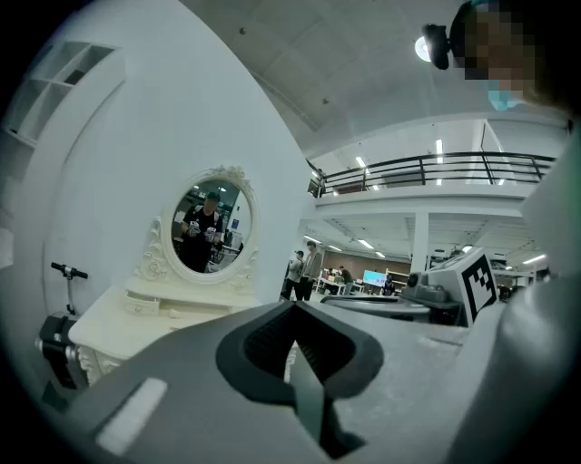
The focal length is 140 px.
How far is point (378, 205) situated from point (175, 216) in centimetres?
295.1

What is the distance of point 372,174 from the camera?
112.83 inches

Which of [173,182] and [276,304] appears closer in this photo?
[276,304]

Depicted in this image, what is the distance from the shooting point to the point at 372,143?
11.466ft

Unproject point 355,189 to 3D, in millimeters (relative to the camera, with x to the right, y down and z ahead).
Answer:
(1575, -1086, 3142)

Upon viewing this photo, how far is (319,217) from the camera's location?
3396mm

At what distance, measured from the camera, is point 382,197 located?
7.539ft

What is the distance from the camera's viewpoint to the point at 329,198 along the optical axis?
3203mm

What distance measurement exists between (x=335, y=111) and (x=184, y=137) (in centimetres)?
412.3

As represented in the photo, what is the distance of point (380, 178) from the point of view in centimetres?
270.8

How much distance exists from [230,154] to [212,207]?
33.4 cm

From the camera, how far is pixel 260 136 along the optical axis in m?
0.844

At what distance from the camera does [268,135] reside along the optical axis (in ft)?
2.906

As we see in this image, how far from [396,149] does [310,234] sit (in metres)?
3.986

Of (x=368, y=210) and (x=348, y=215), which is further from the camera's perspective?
(x=348, y=215)

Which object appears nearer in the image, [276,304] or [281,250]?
[276,304]

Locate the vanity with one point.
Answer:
(150, 312)

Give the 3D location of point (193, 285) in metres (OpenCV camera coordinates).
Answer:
(-0.540, 0.286, 0.637)
